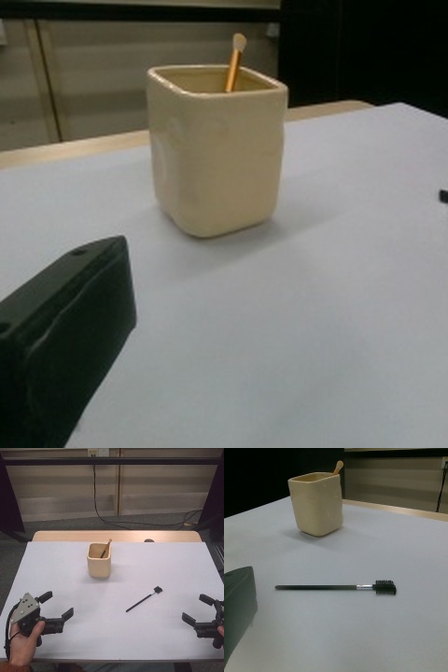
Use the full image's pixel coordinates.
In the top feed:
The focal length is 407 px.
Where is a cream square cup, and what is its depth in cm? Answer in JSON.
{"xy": [215, 148], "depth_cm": 26.4}
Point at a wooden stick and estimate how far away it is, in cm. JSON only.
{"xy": [234, 58], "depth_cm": 32.0}
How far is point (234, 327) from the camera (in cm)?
23.7
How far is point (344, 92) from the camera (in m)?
1.54
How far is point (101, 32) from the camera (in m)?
1.34
